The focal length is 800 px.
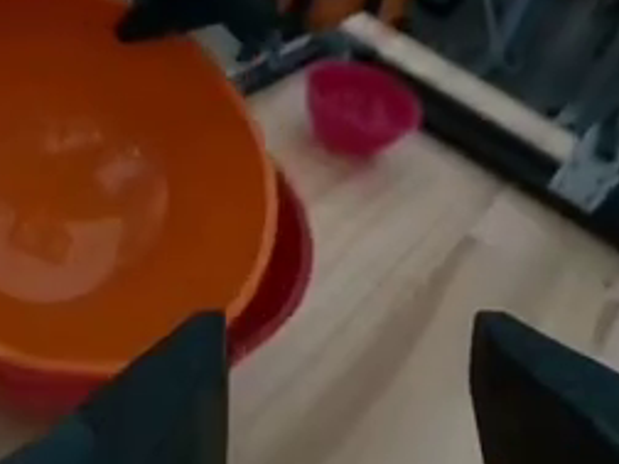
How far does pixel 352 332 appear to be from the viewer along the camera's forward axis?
1.928 ft

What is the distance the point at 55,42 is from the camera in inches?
17.37

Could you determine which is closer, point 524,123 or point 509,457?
point 509,457

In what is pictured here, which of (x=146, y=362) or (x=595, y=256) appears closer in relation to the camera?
(x=146, y=362)

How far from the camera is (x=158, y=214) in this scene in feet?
1.561

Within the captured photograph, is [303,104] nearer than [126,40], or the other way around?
[126,40]

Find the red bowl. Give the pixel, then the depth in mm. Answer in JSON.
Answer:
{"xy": [283, 278], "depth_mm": 448}

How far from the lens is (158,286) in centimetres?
45.4

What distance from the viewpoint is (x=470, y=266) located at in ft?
2.288

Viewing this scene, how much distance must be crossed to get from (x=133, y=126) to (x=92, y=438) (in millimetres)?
419

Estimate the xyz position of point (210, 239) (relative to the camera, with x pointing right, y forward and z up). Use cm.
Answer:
(-5.8, 45.8, -0.4)

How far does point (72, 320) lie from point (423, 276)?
1.071ft

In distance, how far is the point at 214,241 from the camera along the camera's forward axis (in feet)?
1.492

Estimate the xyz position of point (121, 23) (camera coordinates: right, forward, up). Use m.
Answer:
(-0.104, 0.434, 0.115)

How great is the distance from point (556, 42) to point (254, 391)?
321.4 centimetres

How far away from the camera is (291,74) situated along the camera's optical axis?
0.851 metres

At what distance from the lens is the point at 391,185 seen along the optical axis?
0.753 m

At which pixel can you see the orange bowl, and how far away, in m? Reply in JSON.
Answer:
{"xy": [52, 187], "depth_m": 0.458}

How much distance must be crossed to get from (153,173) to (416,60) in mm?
571
